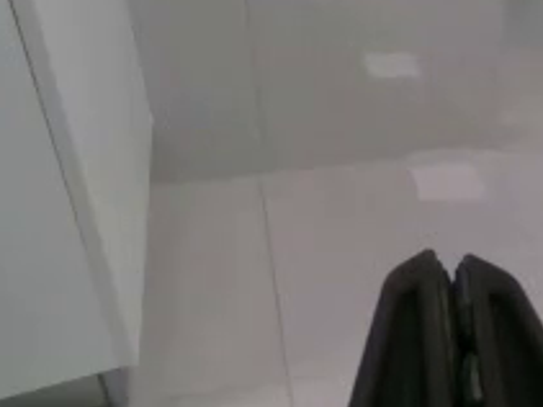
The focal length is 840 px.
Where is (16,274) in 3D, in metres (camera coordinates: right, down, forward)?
(-0.235, 0.071, 0.831)

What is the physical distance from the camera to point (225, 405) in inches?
38.06

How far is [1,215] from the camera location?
79.7 cm

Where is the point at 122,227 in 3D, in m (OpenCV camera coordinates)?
(-0.155, 0.031, 0.937)

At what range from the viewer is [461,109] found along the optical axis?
4.547 ft

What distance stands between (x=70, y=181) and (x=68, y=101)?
0.07 m

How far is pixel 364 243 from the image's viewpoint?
46.74 inches

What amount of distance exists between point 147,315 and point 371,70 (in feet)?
1.73

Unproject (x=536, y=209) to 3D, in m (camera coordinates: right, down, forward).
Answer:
(0.390, 0.011, 1.203)

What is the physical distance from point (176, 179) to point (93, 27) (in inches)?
18.18

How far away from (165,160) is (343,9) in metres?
0.37

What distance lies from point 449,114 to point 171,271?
53.4 centimetres

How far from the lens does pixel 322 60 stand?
4.375ft

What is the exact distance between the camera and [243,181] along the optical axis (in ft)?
4.45

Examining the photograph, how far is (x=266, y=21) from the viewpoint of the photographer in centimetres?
129.9

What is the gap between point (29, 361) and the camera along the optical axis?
894mm

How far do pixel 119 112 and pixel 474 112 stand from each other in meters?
0.62

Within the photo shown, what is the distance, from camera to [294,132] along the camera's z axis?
1392mm
